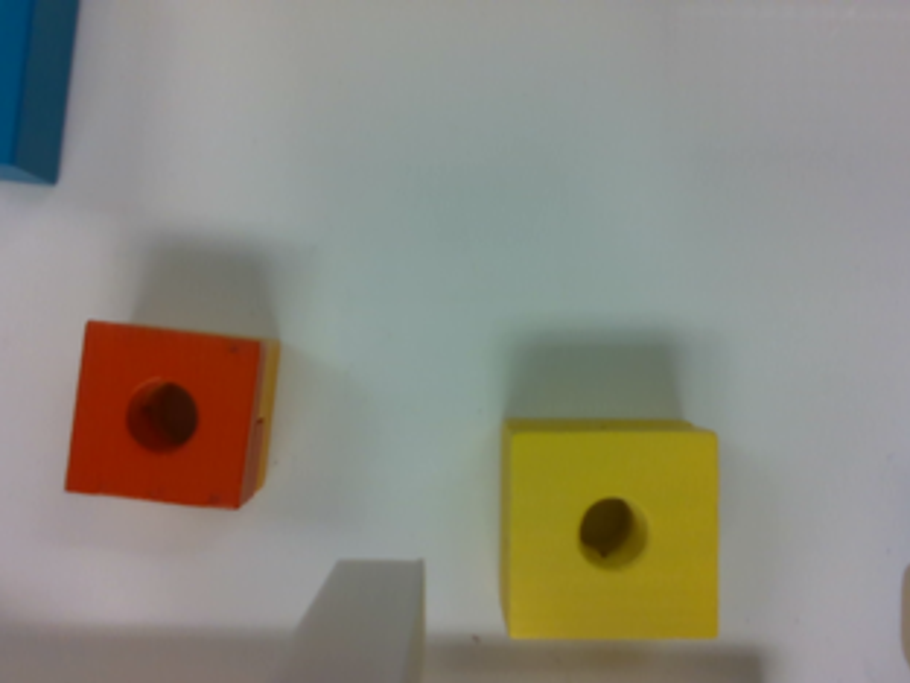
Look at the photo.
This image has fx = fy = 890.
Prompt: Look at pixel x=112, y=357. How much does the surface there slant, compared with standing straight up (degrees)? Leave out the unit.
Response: 86

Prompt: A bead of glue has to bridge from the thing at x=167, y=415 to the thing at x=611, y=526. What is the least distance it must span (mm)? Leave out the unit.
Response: 59

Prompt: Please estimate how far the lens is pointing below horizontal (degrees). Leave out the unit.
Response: 88

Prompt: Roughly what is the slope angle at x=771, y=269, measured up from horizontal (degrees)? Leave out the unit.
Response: 0

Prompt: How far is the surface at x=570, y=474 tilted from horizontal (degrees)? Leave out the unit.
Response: 1

